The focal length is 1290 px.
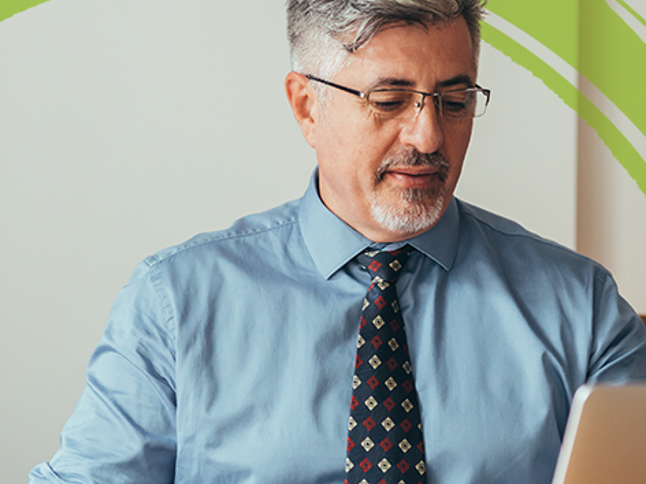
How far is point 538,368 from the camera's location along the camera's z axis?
186 centimetres

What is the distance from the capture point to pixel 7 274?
2.90 metres

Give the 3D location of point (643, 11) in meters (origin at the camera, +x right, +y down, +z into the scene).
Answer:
(0.74, -0.53, 3.01)

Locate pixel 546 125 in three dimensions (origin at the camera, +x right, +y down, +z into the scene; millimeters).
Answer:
(501, -261, 2923)

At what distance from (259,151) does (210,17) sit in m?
0.32

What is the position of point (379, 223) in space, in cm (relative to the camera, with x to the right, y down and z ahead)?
(8, -3, 192)

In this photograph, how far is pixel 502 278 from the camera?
1.95m

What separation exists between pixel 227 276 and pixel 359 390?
0.91 ft

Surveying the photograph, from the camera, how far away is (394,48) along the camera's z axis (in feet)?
6.30

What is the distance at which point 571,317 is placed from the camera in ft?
6.38

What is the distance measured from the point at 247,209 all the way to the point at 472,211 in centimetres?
93

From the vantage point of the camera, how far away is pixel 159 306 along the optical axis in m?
1.88

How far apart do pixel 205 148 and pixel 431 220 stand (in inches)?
43.4

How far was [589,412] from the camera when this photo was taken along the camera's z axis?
87 cm

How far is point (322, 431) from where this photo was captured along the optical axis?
1782 mm

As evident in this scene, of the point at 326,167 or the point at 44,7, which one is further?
the point at 44,7

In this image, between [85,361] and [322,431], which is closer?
[322,431]

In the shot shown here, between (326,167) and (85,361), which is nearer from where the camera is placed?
(326,167)

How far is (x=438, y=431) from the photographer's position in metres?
1.79

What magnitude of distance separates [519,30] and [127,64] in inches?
34.8

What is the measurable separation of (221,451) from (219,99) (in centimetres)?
129
